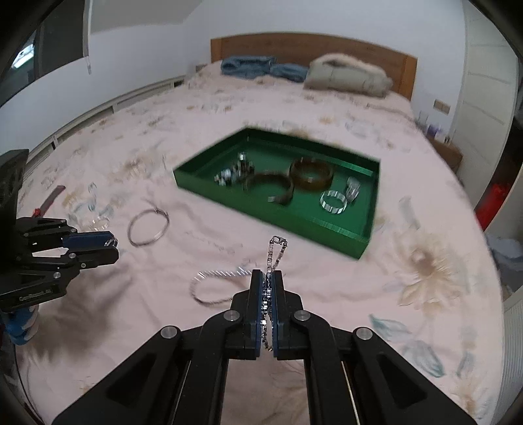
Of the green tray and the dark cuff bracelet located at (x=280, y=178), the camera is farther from the dark cuff bracelet.
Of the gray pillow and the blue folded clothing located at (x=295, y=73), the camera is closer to the gray pillow.
